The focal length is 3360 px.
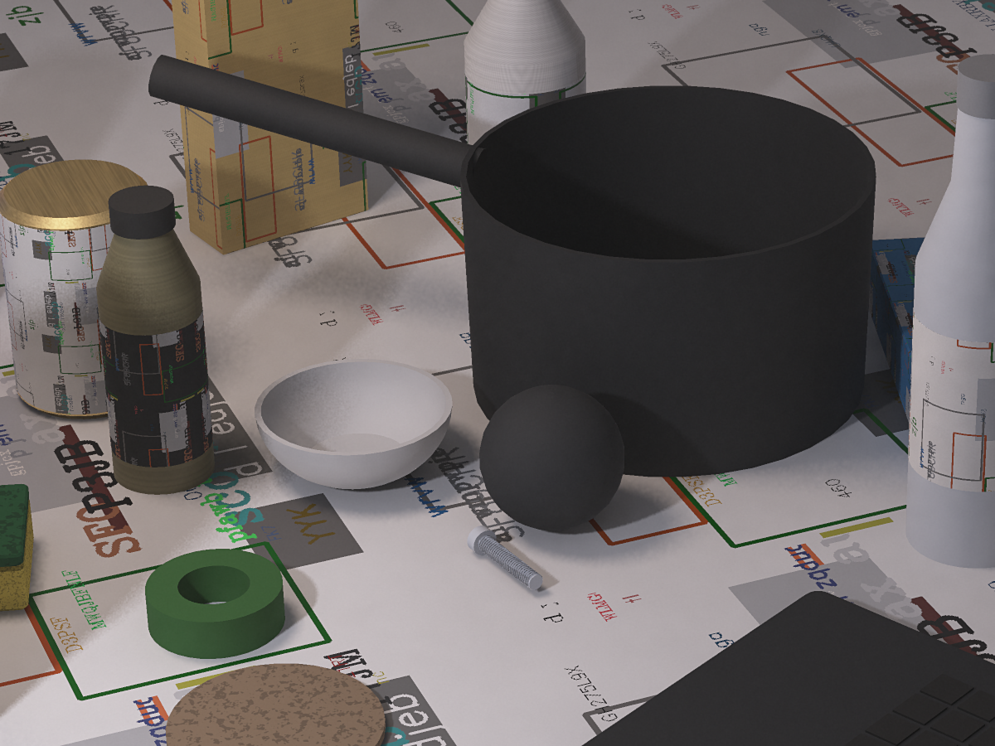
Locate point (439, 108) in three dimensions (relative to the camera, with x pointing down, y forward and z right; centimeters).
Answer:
(-15.5, 197.0, -3.4)

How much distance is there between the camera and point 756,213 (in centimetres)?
172.0

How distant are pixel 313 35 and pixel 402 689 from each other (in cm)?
47.2

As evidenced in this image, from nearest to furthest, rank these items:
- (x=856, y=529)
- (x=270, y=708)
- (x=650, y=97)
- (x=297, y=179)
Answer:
(x=270, y=708) → (x=856, y=529) → (x=650, y=97) → (x=297, y=179)

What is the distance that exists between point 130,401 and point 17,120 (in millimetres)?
451

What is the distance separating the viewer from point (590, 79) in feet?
6.57

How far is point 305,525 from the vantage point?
1559 mm

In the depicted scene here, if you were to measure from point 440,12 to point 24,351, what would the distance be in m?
0.54

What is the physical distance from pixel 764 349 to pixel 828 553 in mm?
104

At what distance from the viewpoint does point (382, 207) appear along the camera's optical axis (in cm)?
185.5

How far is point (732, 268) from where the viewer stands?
153.7cm

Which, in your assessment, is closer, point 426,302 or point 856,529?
point 856,529

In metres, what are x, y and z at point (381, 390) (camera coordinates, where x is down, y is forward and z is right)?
(0.009, 1.630, -0.056)

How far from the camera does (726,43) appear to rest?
2.04 metres

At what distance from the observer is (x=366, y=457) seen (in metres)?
1.55

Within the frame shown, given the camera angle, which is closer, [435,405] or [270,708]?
[270,708]

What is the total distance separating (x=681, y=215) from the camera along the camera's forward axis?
1.74 meters
